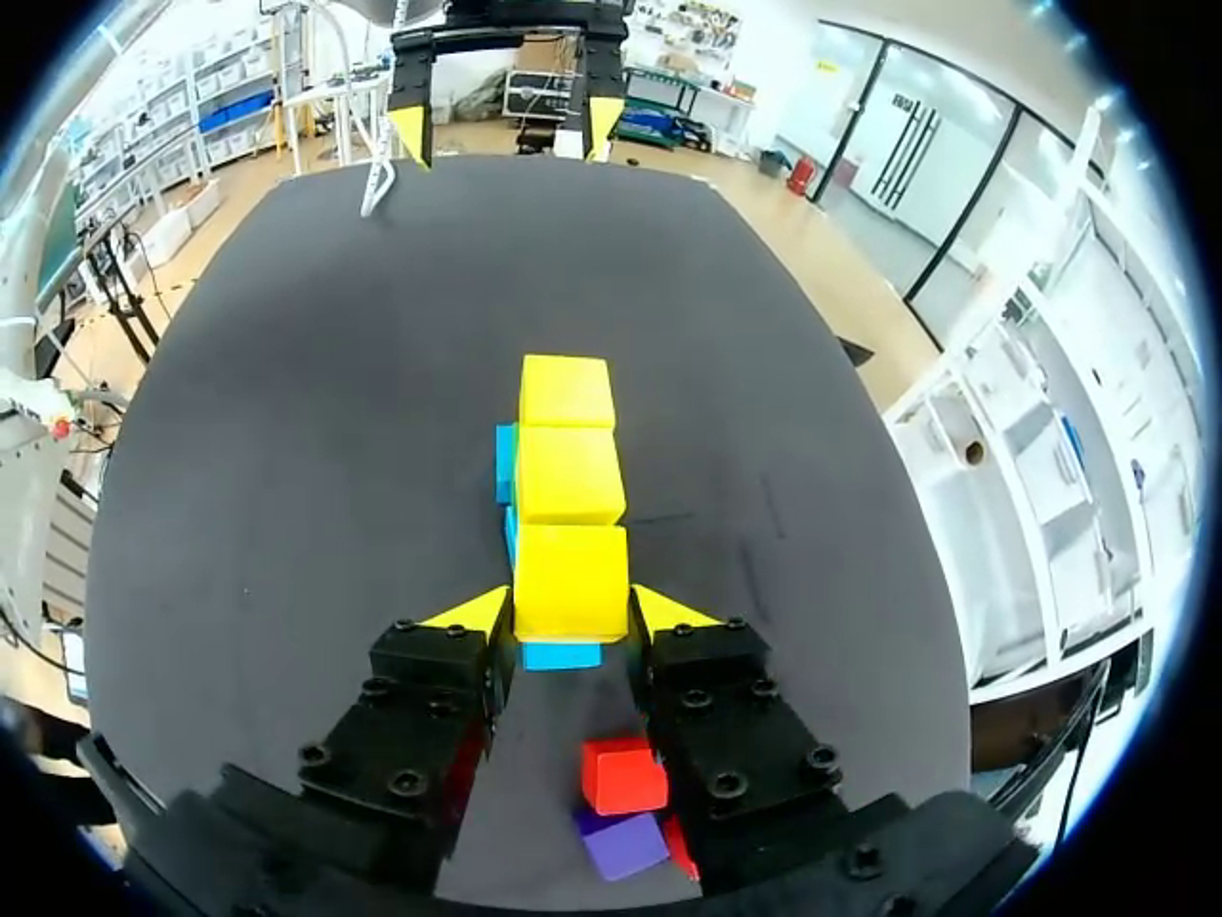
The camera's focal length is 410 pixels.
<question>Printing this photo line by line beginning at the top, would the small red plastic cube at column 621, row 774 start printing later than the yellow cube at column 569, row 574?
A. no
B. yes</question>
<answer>B</answer>
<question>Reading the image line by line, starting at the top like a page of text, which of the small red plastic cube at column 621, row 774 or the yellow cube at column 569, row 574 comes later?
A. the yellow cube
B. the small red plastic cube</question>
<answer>B</answer>
